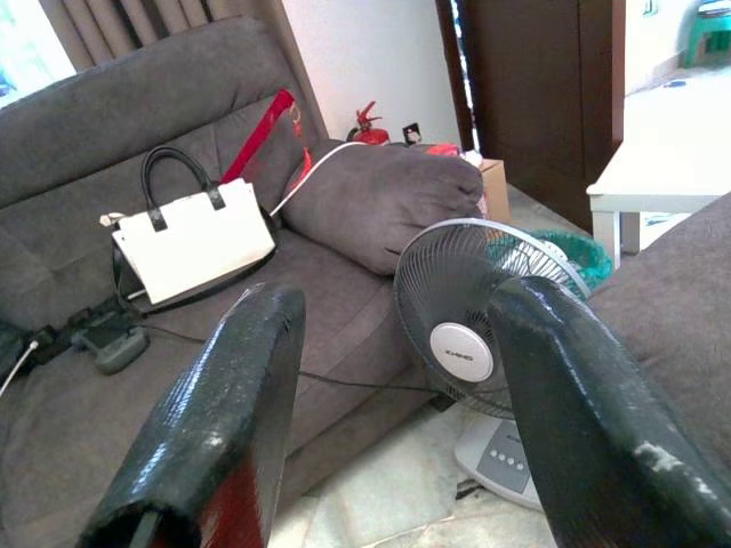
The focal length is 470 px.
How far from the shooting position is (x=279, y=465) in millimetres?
76

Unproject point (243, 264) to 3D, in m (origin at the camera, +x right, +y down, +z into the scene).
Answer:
(-0.264, -0.012, 1.002)

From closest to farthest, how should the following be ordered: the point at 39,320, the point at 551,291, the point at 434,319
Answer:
the point at 551,291, the point at 434,319, the point at 39,320

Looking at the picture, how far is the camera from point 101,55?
1.262m

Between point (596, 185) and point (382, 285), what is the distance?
59.9 cm

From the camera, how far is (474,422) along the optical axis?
0.983 m

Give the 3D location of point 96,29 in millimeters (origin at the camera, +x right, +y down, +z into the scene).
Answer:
(-723, -645, 1244)

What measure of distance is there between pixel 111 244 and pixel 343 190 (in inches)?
21.18

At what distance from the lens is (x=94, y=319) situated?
0.938 meters

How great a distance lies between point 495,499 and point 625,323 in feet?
1.947

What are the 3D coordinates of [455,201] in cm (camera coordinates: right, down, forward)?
(16.1, -12.3, 83.6)

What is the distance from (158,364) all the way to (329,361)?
29.6 cm

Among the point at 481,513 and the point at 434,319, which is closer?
the point at 434,319

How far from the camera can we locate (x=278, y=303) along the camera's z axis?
84 mm

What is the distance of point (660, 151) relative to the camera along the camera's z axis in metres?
1.131

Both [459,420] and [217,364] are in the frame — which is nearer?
[217,364]

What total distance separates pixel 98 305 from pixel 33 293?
0.139 meters

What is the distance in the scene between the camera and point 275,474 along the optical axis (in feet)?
0.245

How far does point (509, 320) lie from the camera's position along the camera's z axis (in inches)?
3.73

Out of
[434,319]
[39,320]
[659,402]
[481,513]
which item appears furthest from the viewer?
[39,320]

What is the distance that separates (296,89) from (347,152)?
0.316m

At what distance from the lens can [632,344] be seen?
41.7 centimetres

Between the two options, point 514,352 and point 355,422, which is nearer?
point 514,352
